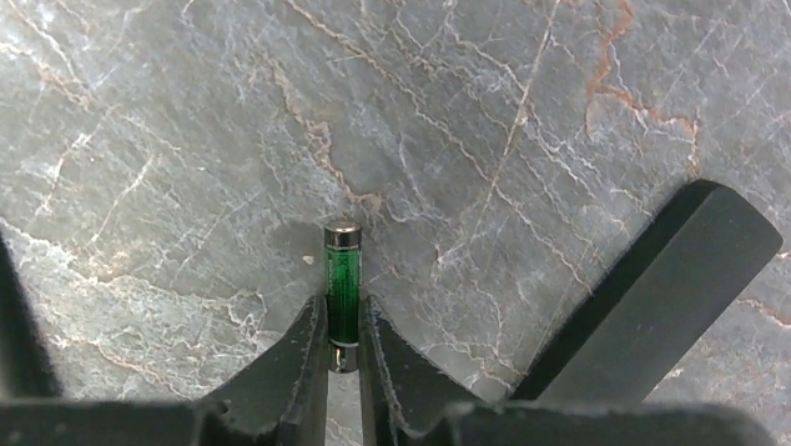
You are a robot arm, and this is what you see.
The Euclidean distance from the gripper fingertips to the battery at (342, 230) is 2 centimetres.
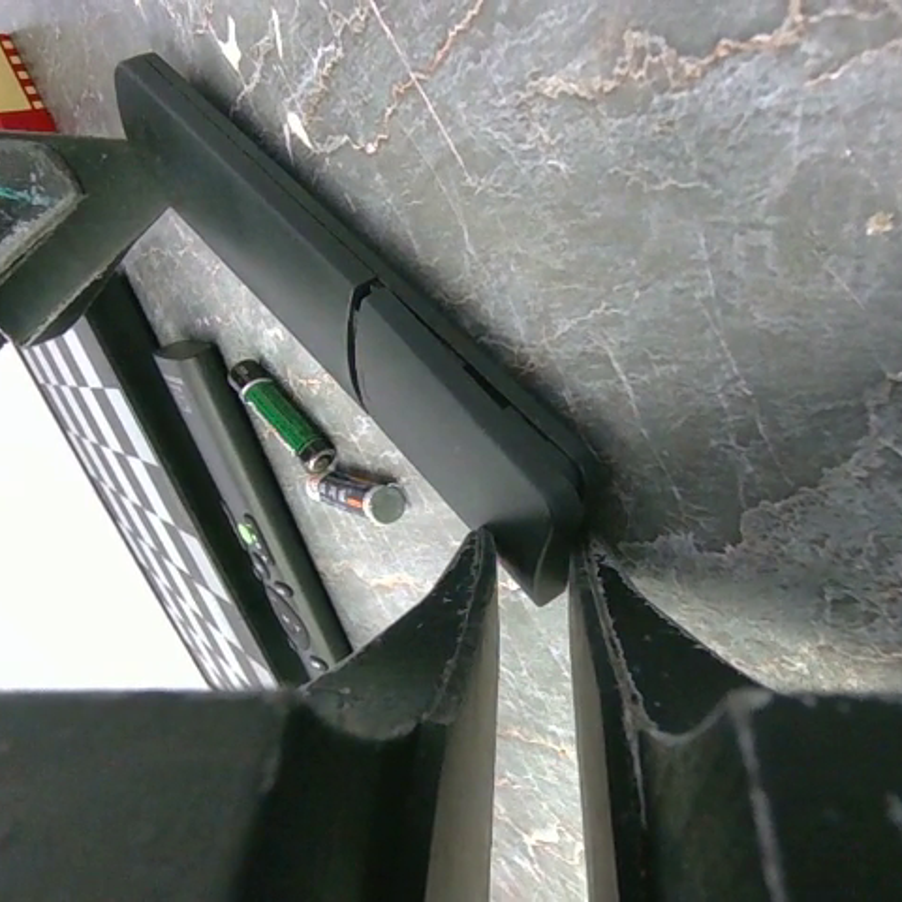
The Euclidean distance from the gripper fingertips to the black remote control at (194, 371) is 17 centimetres.
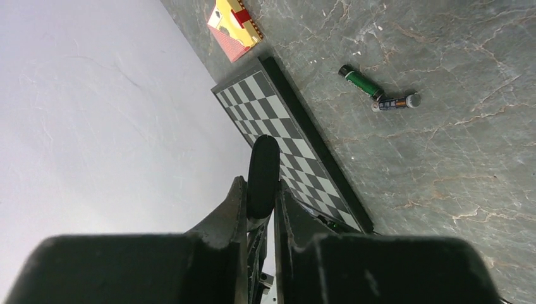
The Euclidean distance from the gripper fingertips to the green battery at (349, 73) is 14 centimetres.
